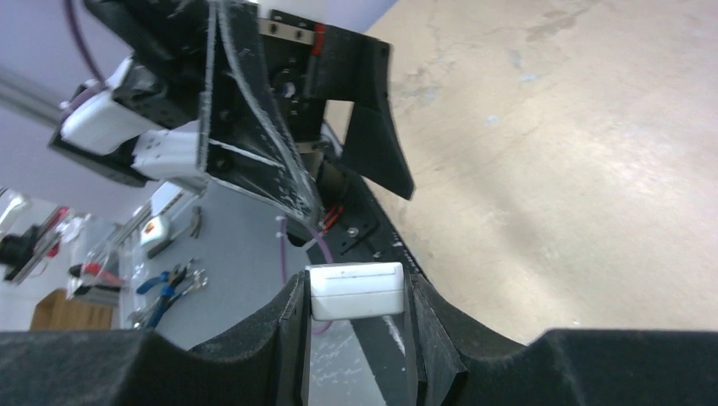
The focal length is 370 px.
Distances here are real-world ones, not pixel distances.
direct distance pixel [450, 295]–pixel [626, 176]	8 in
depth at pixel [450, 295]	16 in
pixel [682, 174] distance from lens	13 in
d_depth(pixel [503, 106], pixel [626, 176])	4 in
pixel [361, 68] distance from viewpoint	11 in
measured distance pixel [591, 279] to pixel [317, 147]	11 in
